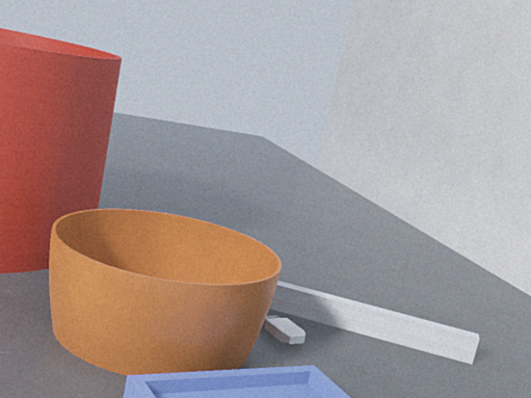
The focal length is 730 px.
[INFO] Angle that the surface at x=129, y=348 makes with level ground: 79°
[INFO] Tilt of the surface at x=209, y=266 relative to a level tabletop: 82°
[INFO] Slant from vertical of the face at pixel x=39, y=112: 0°
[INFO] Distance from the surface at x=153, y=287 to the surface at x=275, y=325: 6.0 in
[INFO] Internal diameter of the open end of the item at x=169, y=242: 5.9 in
